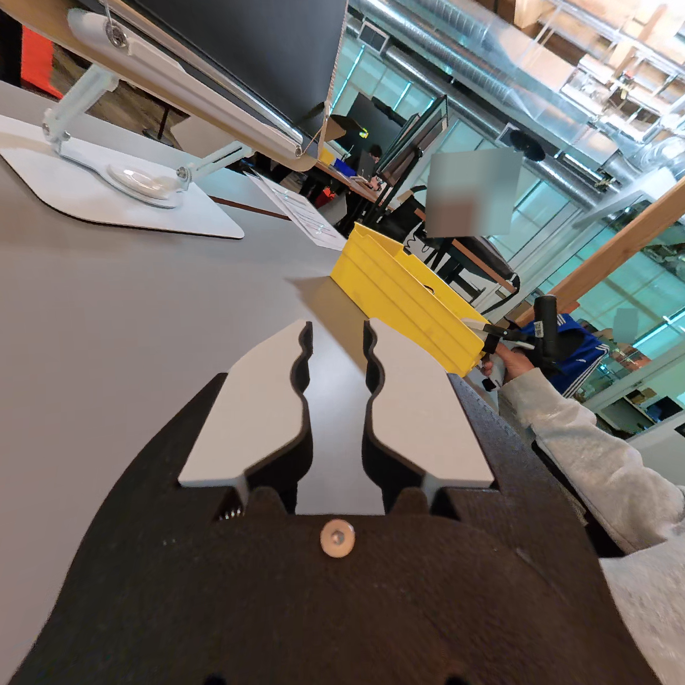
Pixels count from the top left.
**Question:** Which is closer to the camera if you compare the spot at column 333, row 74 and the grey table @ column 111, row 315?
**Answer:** The grey table @ column 111, row 315.

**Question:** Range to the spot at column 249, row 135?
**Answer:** 29.3 centimetres.

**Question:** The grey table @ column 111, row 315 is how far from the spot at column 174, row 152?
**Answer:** 46.0 centimetres.

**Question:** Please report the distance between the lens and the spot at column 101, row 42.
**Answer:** 17.9 centimetres.

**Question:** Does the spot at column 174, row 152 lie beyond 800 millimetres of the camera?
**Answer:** No.

